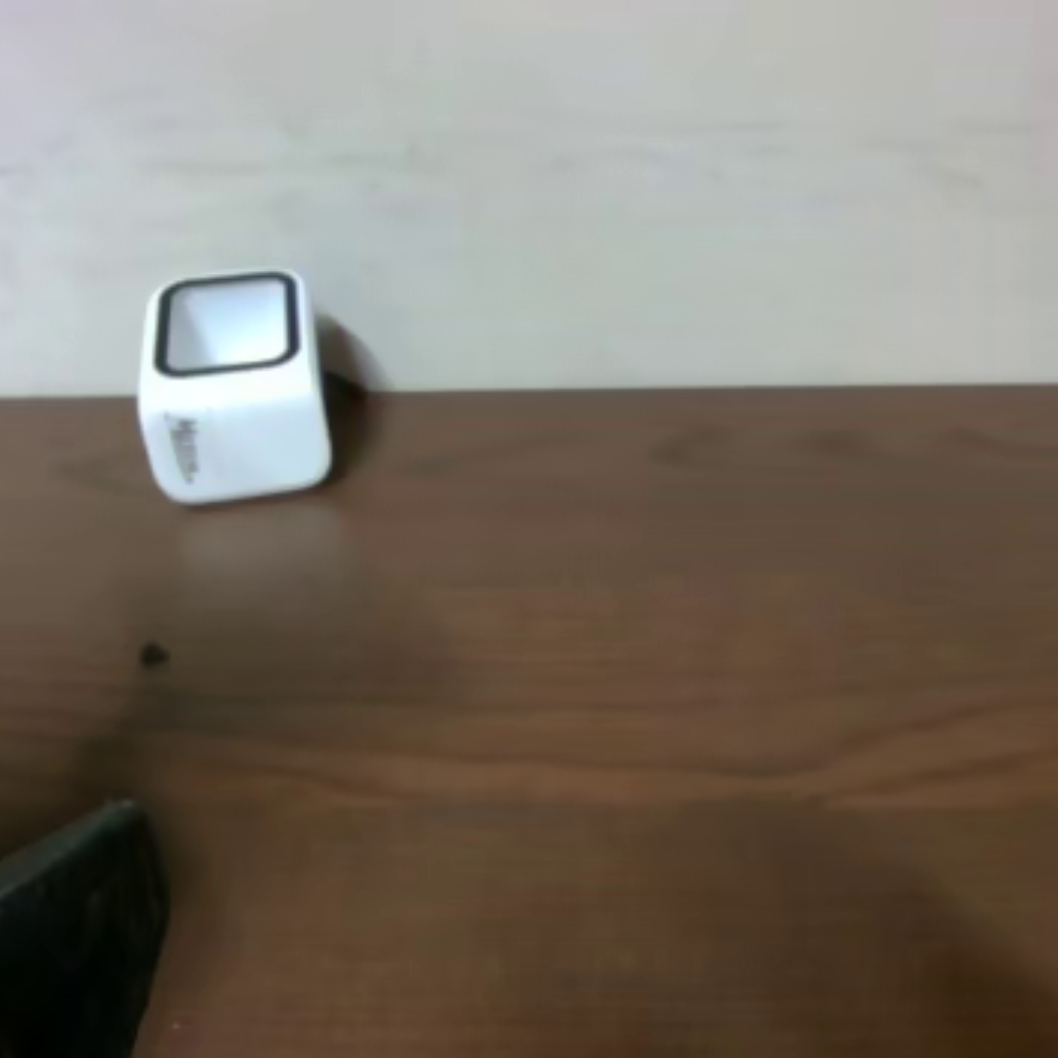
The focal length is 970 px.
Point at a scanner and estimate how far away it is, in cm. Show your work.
Position in the image: (231, 387)
Opposite edges: (138, 399), (325, 374)
Size in the image = √((325 − 138)² + (399 − 374)²) = 189 px
True size ≈ 8.9 cm
Distance = focal length × true size ÷ size in the image = 970 × 8.9 ÷ 189 = 45.7 cm
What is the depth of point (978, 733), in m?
0.343
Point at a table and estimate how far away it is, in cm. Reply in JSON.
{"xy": [889, 599], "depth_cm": 41.4}
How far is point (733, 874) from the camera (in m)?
0.294
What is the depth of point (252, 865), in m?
0.303
